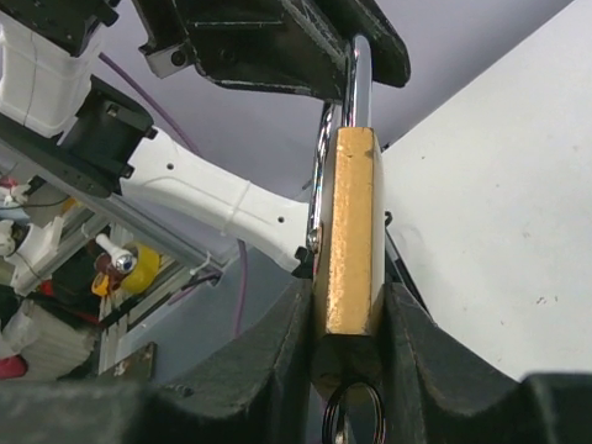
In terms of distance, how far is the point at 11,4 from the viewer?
0.316 meters

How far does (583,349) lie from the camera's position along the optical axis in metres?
0.460

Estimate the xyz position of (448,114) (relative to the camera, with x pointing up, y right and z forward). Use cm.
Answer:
(15.7, 22.1, 75.9)

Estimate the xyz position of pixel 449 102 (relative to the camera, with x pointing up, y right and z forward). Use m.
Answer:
(0.175, 0.226, 0.769)

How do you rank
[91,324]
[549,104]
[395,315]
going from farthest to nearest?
[91,324]
[549,104]
[395,315]

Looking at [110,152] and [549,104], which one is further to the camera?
[549,104]

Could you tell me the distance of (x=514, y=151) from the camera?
25.10 inches

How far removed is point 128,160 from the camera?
531mm

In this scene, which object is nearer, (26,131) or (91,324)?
(26,131)

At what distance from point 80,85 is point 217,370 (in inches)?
15.73

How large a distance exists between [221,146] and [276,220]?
30.0 centimetres

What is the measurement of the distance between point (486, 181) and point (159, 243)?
505 millimetres

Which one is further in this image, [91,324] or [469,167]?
[91,324]

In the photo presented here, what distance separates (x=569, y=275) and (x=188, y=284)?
0.599 metres

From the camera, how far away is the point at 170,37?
0.213m

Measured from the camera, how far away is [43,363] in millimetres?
2590

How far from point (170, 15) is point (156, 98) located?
0.561 metres

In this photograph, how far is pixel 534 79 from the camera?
0.679m

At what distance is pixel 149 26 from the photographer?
209mm

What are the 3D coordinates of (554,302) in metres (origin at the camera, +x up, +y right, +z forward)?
(-0.080, 0.255, 0.503)

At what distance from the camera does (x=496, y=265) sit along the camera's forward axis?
57.0cm

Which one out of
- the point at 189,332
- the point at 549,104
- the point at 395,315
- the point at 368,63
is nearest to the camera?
the point at 395,315

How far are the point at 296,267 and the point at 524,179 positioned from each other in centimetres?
28.8
